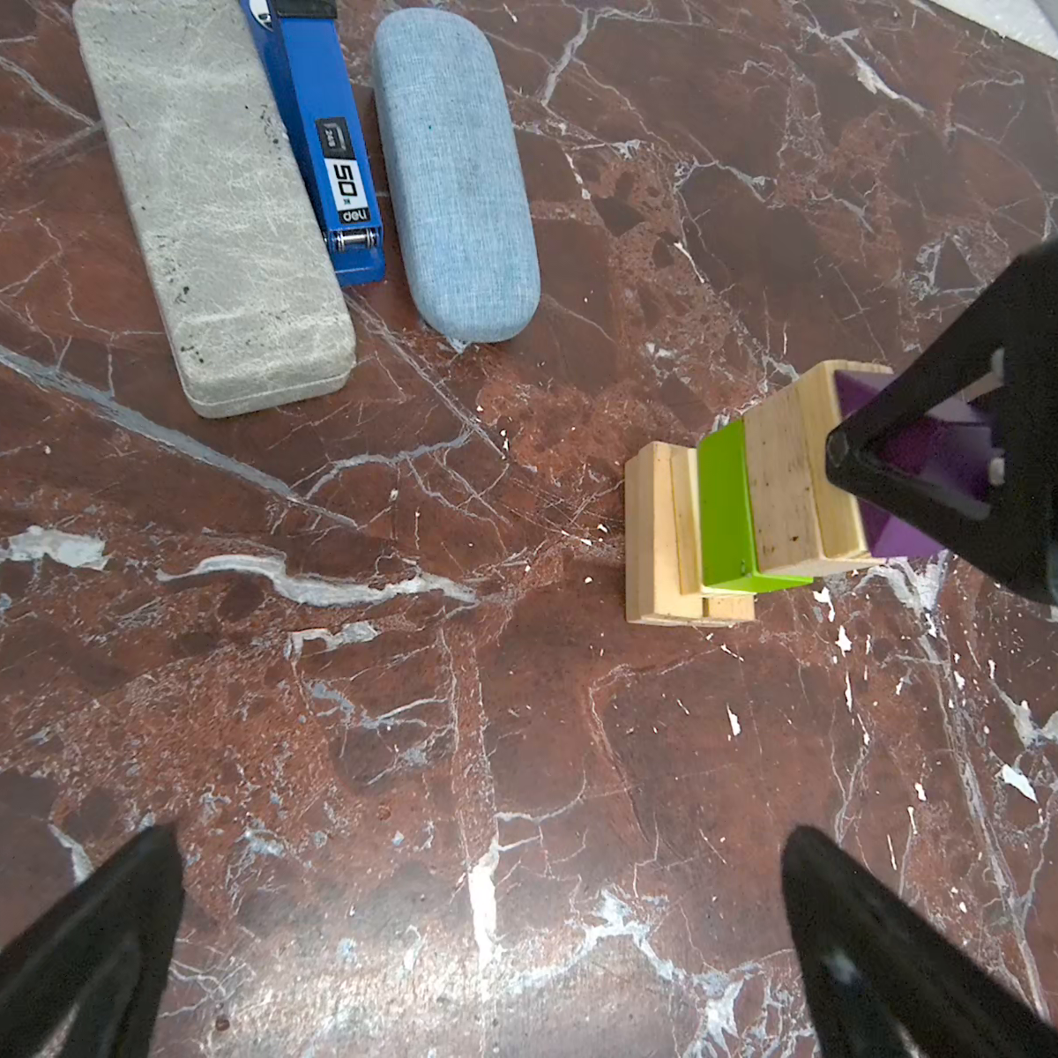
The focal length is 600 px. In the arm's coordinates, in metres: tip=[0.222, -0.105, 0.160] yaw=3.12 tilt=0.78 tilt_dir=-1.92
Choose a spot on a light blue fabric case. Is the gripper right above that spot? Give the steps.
Light blue fabric case: at (447, 130)
Where the gripper would land: (364, 767)
Gap right in the picture ≈ 0.018 m
Gap up in the picture ≈ 0.255 m
Picture right, in the arm's axes = (cos(yaw), sin(yaw)) = (cos(3.12), sin(3.12)) = (-1.000, 0.022)
Picture up, in the arm's axes = (-sin(yaw), cos(yaw)) = (-0.022, -1.000)
Move = gap right · picture right + gap up · picture up = 0.018 · (-1.000, 0.022) + 0.255 · (-0.022, -1.000) = (-0.024, -0.255) m
Target = tip + move = (0.222, -0.105) + (-0.024, -0.255) = (0.198, -0.360) m
Length of the move = √((-0.024)² + (-0.255)²) = 0.256 m
Lined up (within 0.02 m)? 0.256 ≥ 0.02, so no
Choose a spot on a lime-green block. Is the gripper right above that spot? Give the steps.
Lime-green block: at (723, 472)
Where the gripper would land: (364, 767)
Gap right in the picture ≈ 0.131 m
Gap up in the picture ≈ 0.107 m
Picture right, in the arm's axes = (cos(yaw), sin(yaw)) = (cos(3.12), sin(3.12)) = (-1.000, 0.022)
Picture up, in the arm's axes = (-sin(yaw), cos(yaw)) = (-0.022, -1.000)
Move = gap right · picture right + gap up · picture up = 0.131 · (-1.000, 0.022) + 0.107 · (-0.022, -1.000) = (-0.133, -0.104) m
Target = tip + move = (0.222, -0.105) + (-0.133, -0.104) = (0.089, -0.209) m
Length of the move = √((-0.133)² + (-0.104)²) = 0.169 m
Lined up (within 0.02 m)? 0.169 ≥ 0.02, so no
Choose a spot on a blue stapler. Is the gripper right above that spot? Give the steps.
Blue stapler: at (294, 49)
Where the gripper would land: (364, 767)
Gap right in the picture ≈ -0.048 m
Gap up in the picture ≈ 0.263 m
Picture right, in the arm's axes = (cos(yaw), sin(yaw)) = (cos(3.12), sin(3.12)) = (-1.000, 0.022)
Picture up, in the arm's axes = (-sin(yaw), cos(yaw)) = (-0.022, -1.000)
Move = gap right · picture right + gap up · picture up = -0.048 · (-1.000, 0.022) + 0.263 · (-0.022, -1.000) = (0.042, -0.264) m
Target = tip + move = (0.222, -0.105) + (0.042, -0.264) = (0.264, -0.369) m
Length of the move = √(0.042² + (-0.264)²) = 0.267 m
Lined up (within 0.02 m)? 0.267 ≥ 0.02, so no
